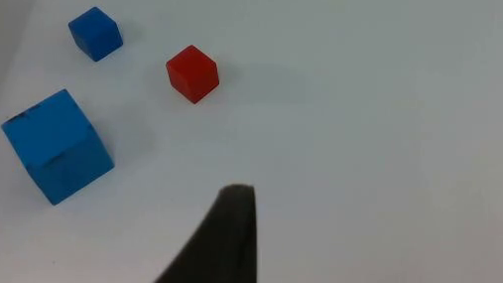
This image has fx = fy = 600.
Query: Which of the two, the big blue block located at x=60, y=149 or the small blue block located at x=93, y=29, is wider in reality?
Result: big blue block
Query: Vertically in the frame, which direction is the big blue block located at x=60, y=149 from the small blue block located at x=93, y=29: down or up?
Result: down
